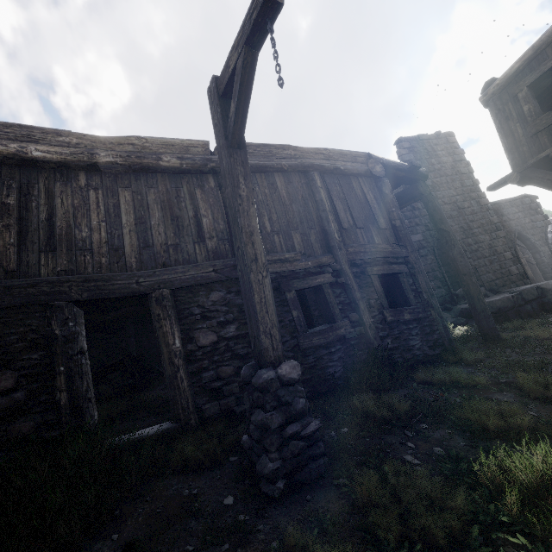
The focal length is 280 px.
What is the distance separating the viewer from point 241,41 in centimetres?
273

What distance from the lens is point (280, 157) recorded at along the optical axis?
691cm

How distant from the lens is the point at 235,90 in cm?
300

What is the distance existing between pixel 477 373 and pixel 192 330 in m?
5.90

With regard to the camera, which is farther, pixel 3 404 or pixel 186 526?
pixel 3 404

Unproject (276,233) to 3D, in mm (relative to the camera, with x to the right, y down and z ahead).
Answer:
(10, -966, 6242)

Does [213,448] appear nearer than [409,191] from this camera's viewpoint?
Yes

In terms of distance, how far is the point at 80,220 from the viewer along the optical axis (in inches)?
189

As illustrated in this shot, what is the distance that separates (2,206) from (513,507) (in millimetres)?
7236

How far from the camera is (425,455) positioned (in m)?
3.25

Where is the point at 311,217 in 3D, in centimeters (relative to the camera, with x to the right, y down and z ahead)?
(88, -143, 679)

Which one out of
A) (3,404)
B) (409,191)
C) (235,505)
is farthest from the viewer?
(409,191)

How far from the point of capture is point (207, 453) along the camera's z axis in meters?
3.57

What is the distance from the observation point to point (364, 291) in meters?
6.76

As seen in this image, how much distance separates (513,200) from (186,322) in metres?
22.1

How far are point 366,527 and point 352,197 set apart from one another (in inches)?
271

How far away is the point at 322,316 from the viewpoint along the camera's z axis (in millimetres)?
11727

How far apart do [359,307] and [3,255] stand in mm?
6548

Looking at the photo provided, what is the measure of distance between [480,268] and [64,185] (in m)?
17.3

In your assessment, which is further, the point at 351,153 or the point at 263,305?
the point at 351,153

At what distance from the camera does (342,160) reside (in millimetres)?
7750

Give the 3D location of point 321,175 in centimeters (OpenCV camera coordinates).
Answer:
(120, -266, 732)

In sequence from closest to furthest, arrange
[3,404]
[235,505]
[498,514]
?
1. [498,514]
2. [235,505]
3. [3,404]
